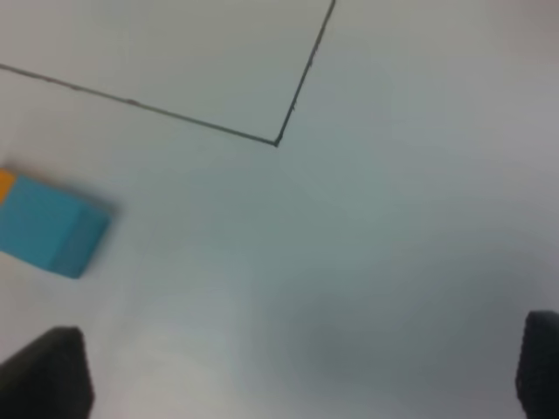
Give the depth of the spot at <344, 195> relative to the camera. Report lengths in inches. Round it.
11 inches
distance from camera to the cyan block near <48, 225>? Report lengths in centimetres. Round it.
26 centimetres
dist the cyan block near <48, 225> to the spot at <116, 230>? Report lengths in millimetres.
36 millimetres
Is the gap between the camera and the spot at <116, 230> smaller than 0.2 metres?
no
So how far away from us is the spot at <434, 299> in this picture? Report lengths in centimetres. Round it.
27 centimetres
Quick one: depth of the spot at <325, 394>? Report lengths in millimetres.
257 millimetres
